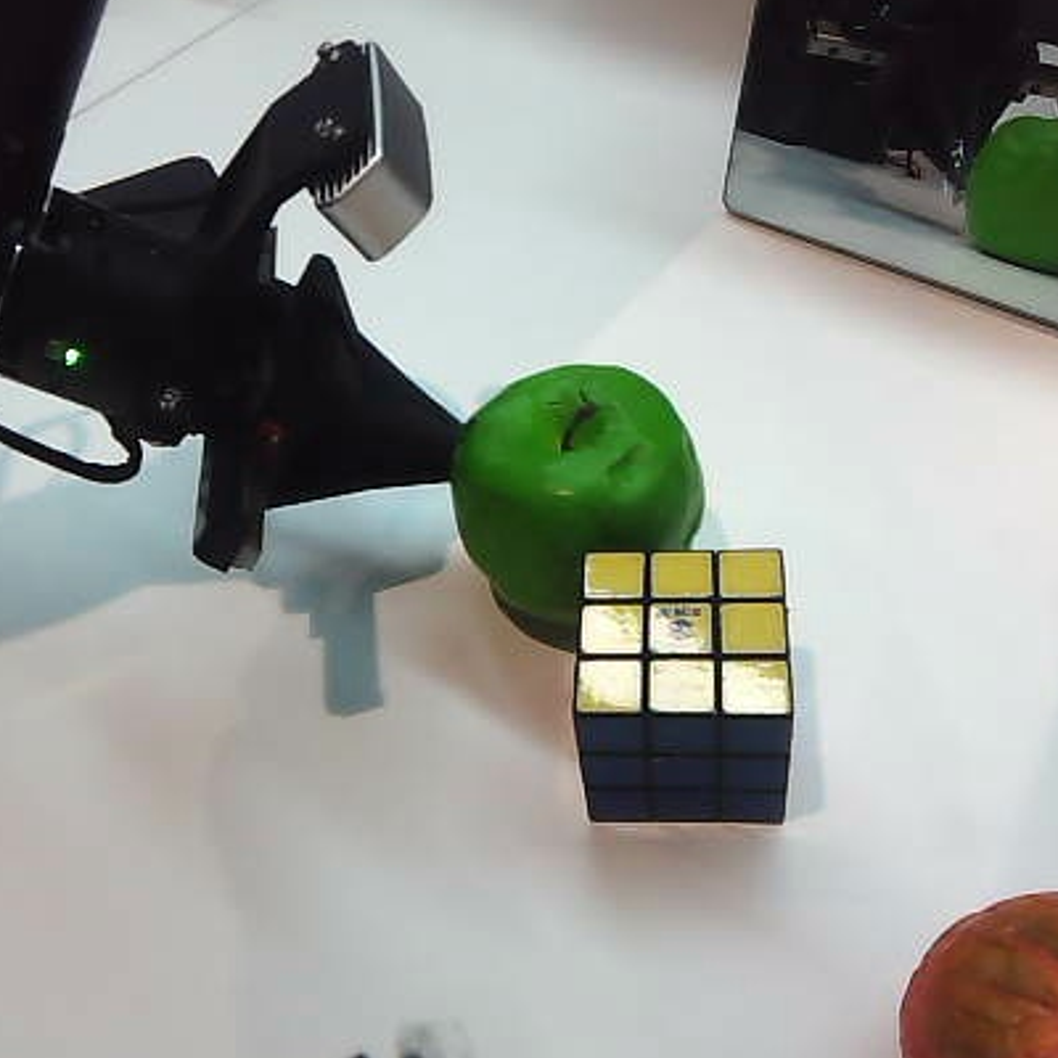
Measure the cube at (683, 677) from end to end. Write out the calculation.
True span ≈ 7.8 cm
Edge pixels: (683, 551), (683, 821)
Apparent span = 821 - 551 = 270 px
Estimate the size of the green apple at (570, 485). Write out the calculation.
True span ≈ 7.7 cm
Edge pixels: (472, 556), (674, 411)
Apparent span = √((674 - 472)² + (556 - 411)²) = 249 px
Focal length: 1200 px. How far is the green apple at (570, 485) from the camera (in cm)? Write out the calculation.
Distance from the camera = focal length · true span / apparent span = 1200 · 7.7 / 249 = 37.1 cm
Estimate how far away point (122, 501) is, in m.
0.470
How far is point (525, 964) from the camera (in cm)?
33.5
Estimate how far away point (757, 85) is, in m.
0.496
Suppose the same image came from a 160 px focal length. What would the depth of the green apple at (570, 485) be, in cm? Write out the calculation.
Distance from the camera = focal length · true span / apparent span = 160 · 7.7 / 249 = 4.9 cm
